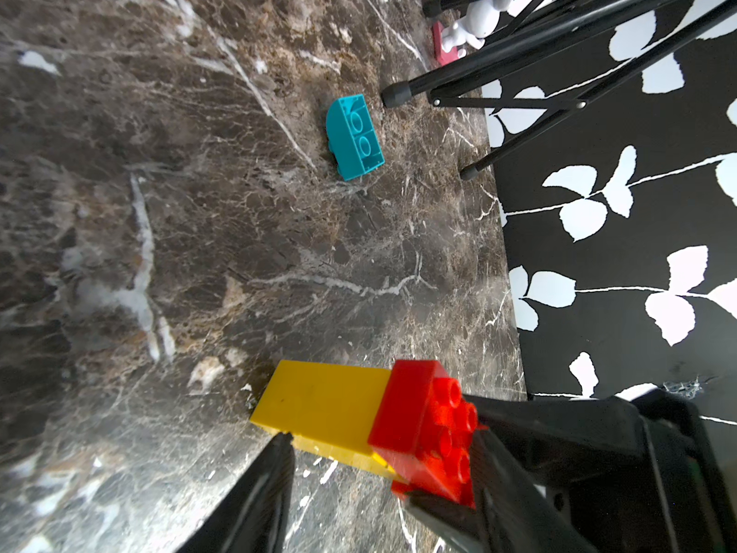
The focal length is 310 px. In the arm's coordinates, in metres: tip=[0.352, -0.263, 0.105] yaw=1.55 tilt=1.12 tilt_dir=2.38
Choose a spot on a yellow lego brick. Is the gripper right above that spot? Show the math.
Yellow lego brick: pixel (319, 402)
Going straight down, the gripper lands at: (225, 415)
Offset right in the image ~ 0.017 m
Offset up in the image ~ 0.006 m
Image right, in the arm's axes = (cos(yaw), sin(yaw)) = (cos(1.55), sin(1.55)) = (0.021, 1.000)
Image up, in the arm's axes = (-sin(yaw), cos(yaw)) = (-1.000, 0.021)
Move = offset right * image right + offset up * image up = 0.017 * (0.021, 1.000) + 0.006 * (-1.000, 0.021) = (-0.006, 0.017) m
New position = tip + move = (0.352, -0.263) + (-0.006, 0.017) = (0.346, -0.246) m
Distance to move = sqrt((-0.006)**2 + 0.017**2) = 0.018 m
Lined up (within 0.02 m)? 0.018 < 0.02, so yes
